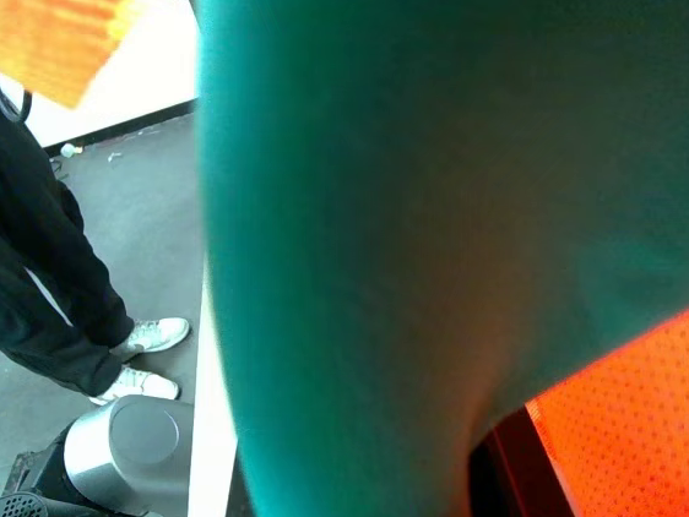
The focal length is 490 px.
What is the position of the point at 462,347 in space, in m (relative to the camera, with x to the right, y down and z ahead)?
(0.015, 0.012, 0.064)

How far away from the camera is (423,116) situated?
0.056 metres

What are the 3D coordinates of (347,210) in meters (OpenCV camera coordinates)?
(0.000, -0.006, 0.056)

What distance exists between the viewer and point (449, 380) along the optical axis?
0.062m

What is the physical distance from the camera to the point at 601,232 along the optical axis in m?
0.068

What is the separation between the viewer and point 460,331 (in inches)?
2.50

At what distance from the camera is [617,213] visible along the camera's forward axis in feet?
0.219

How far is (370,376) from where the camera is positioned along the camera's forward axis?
0.058 metres

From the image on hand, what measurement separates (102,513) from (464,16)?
0.348m

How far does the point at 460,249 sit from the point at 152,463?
35.4 cm

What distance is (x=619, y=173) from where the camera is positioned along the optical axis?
0.063 m

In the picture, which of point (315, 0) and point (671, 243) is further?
point (671, 243)

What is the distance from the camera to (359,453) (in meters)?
0.057

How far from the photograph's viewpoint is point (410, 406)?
59mm

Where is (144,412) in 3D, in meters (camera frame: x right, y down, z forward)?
(-0.154, 0.118, 0.365)

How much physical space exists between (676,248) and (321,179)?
0.176 ft

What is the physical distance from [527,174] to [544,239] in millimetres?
10

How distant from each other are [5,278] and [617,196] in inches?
37.83
